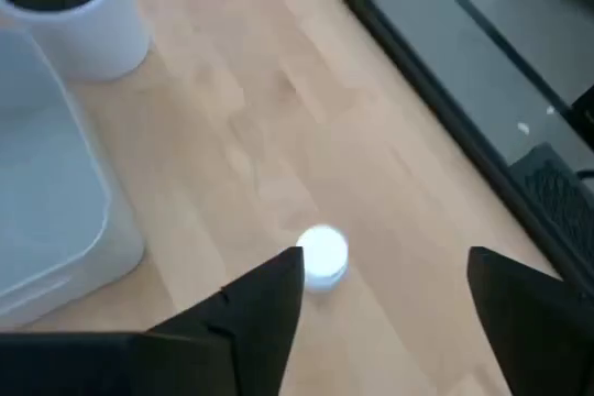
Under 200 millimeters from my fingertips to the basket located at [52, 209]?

No

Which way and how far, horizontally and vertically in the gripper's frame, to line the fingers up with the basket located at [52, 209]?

Left: 257 millimeters, down: 54 millimeters

